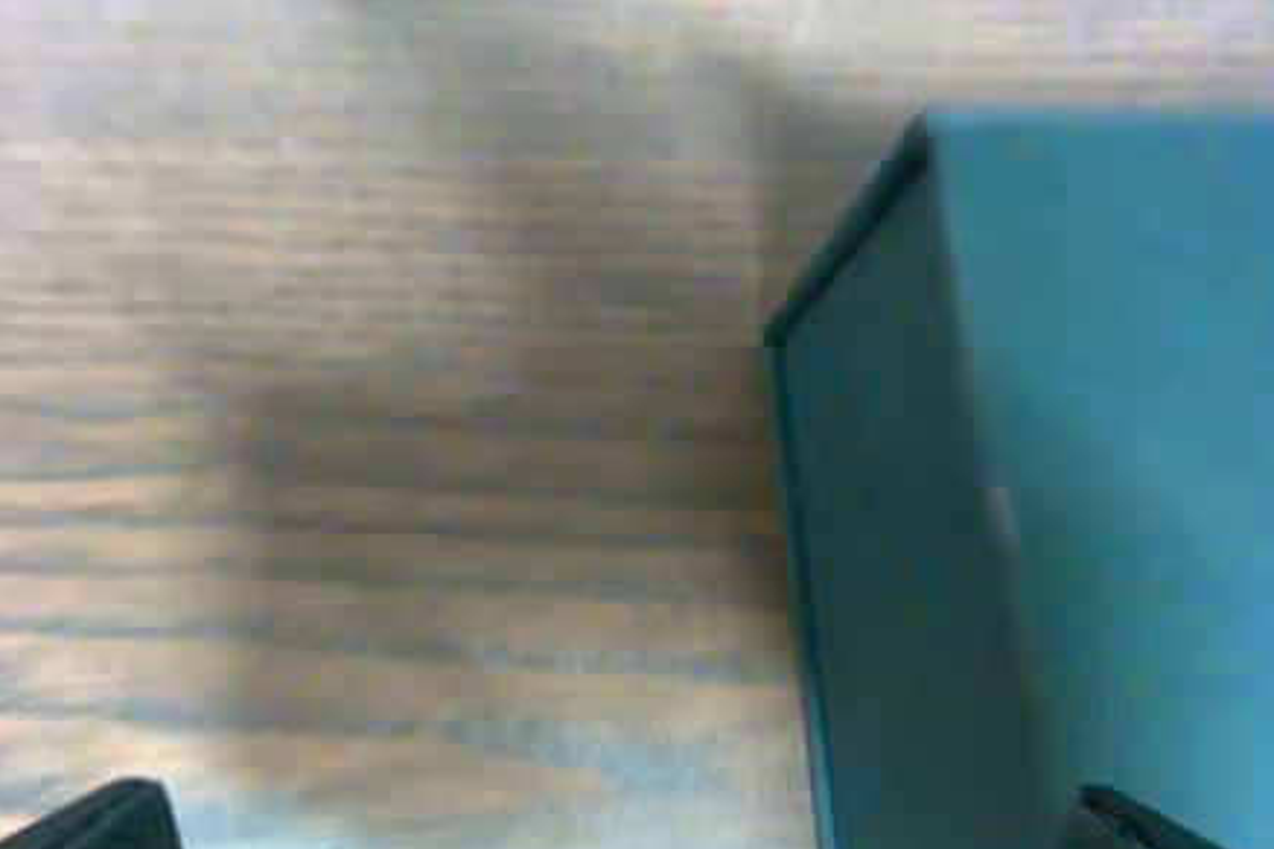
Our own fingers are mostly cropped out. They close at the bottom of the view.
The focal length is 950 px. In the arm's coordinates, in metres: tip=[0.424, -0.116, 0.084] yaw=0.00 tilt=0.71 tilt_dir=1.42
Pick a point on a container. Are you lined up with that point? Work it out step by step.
Container: pixel (1185, 500)
Going straight down, the gripper lands at: (541, 788)
Offset right in the picture ≈ 0.070 m
Offset up in the picture ≈ 0.038 m
Picture right, in the arm's axes = (cos(yaw), sin(yaw)) = (cos(0.00), sin(0.00)) = (1.000, 0.000)
Picture up, in the arm's axes = (-sin(yaw), cos(yaw)) = (0.000, 1.000)
Move = offset right × picture right + offset up × picture up = 0.070 × (1.000, 0.000) + 0.038 × (0.000, 1.000) = (0.070, 0.038) m
Goal = tip + move = (0.424, -0.116) + (0.070, 0.038) = (0.494, -0.078) m
Length of the move = √(0.070² + 0.038²) = 0.080 m
Lined up (within 0.02 m)? 0.080 ≥ 0.02, so no
